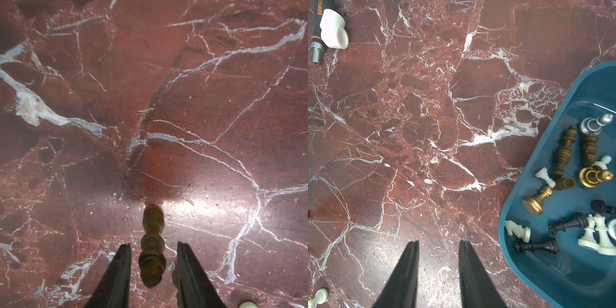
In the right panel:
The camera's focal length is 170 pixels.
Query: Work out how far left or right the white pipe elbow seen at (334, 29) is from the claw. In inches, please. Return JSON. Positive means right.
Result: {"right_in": -7.5}
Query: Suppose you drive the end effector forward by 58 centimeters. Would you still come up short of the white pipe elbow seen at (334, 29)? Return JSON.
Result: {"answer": false}
